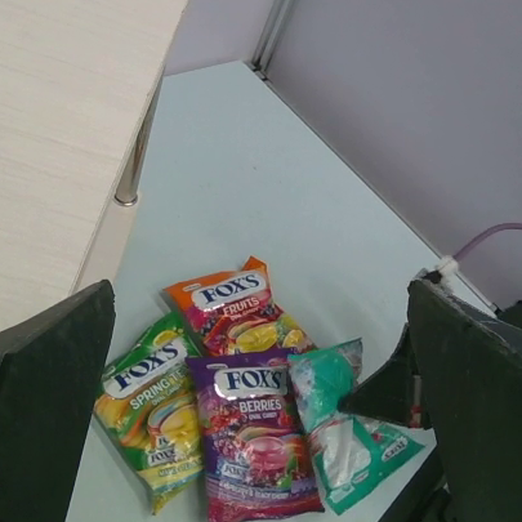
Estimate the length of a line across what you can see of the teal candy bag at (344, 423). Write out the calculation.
Physical span ≈ 16.1 cm
Endpoints: (304, 355), (379, 482)
Apparent span = √((379 − 304)² + (482 − 355)²) = 147 px
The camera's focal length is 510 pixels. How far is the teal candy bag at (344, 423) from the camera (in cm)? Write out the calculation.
Distance = focal length × physical span / apparent span = 510 × 16.1 / 147 = 55.9 cm
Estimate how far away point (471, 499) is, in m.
0.105
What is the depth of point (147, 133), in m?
0.526
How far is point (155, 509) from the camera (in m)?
0.463
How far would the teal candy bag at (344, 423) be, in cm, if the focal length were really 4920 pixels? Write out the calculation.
Distance = focal length × physical span / apparent span = 4920 × 16.1 / 147 = 538.9 cm
